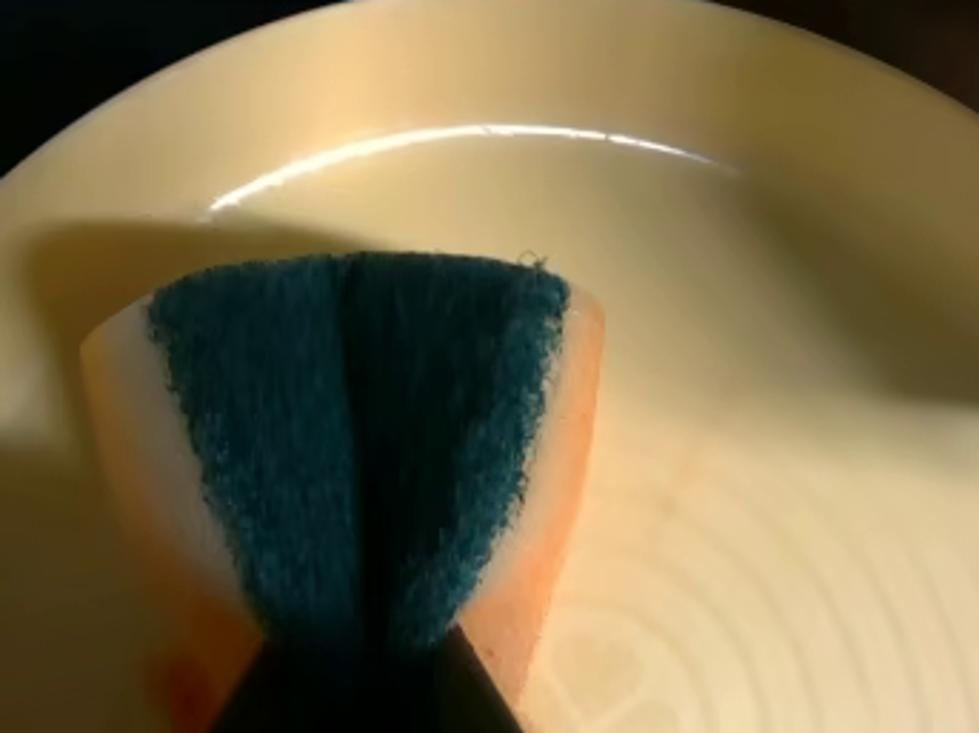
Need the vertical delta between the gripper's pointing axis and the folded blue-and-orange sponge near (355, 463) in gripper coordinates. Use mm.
24 millimeters up
